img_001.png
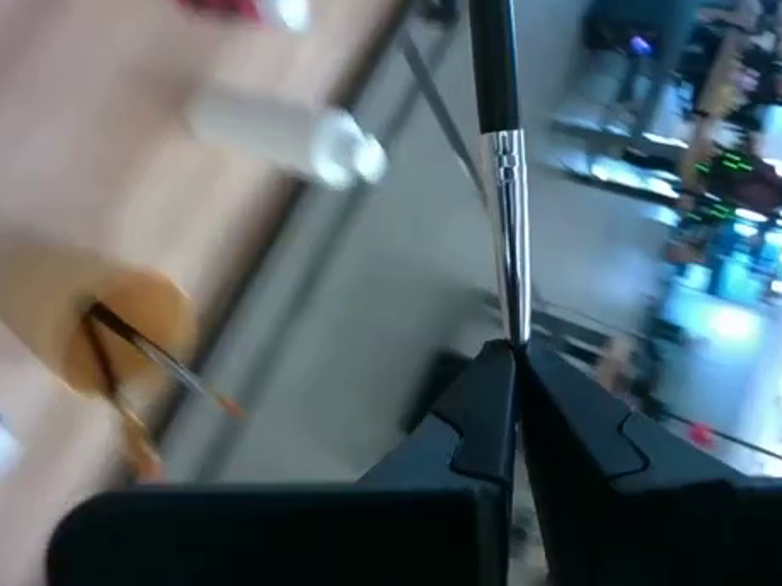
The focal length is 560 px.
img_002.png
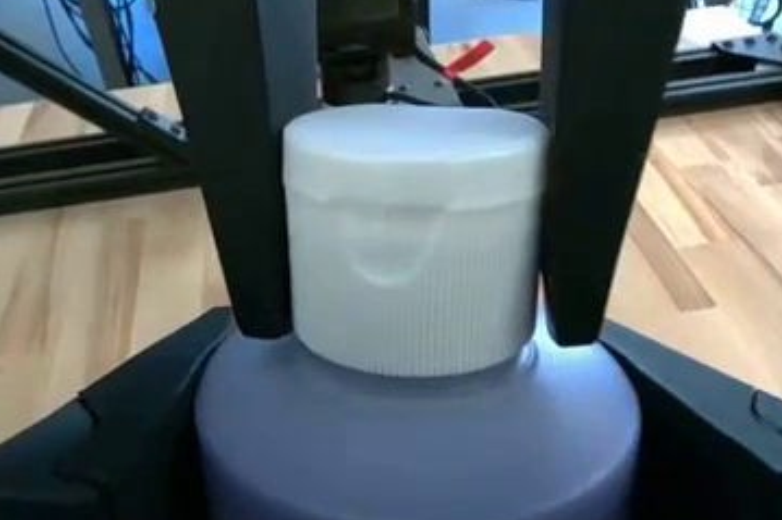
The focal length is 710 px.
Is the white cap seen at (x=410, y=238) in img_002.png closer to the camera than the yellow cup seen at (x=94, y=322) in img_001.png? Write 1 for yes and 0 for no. 1
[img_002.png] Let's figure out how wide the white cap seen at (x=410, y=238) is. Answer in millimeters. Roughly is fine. 24 millimetres
